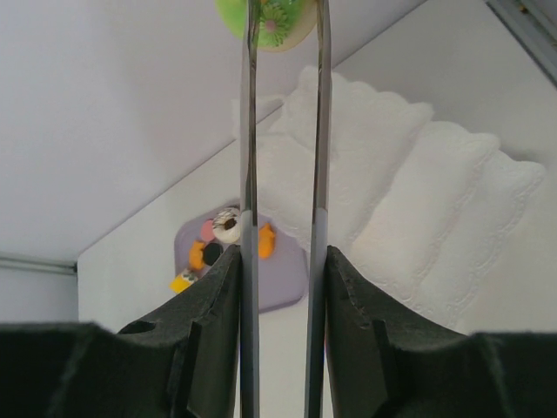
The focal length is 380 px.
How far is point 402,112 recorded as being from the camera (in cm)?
29.2

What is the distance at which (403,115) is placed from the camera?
291mm

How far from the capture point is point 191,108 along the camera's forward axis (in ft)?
2.316

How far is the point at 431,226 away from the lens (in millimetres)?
382

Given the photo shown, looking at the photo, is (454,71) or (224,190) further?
(224,190)

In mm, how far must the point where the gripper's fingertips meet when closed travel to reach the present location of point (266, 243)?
510

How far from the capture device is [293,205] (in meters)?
0.345

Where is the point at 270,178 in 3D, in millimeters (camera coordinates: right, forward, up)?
(-8, 368, 30)

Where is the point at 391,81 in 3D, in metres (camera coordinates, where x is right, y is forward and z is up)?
(0.185, 0.608, 0.209)

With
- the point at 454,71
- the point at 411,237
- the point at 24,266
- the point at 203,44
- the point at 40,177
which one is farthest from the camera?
the point at 24,266

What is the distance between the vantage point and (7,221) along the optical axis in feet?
2.797

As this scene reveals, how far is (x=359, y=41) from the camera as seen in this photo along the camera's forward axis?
670 mm

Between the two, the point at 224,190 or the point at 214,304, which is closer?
the point at 214,304

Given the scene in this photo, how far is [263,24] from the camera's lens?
211 mm

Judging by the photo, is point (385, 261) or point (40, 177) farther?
point (40, 177)

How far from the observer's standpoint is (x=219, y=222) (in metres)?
0.717

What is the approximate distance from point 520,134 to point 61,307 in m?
1.124

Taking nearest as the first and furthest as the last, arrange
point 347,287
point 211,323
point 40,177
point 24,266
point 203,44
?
point 211,323 < point 347,287 < point 203,44 < point 40,177 < point 24,266

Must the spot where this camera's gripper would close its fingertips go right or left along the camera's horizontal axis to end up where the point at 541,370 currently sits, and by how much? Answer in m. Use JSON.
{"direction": "right", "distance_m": 0.020}

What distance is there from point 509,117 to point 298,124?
32.4cm

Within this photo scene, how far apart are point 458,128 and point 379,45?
32.9cm

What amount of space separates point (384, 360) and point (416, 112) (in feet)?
0.854

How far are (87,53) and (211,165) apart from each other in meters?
0.324

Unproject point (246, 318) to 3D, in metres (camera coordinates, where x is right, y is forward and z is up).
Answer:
(-0.010, 0.124, -0.036)

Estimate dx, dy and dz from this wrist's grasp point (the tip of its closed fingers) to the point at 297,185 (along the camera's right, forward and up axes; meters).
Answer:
(0.015, 0.197, 0.038)

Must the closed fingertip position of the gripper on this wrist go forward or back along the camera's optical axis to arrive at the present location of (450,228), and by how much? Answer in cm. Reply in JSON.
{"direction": "forward", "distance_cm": 21.6}

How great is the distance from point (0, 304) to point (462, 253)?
102.8 centimetres
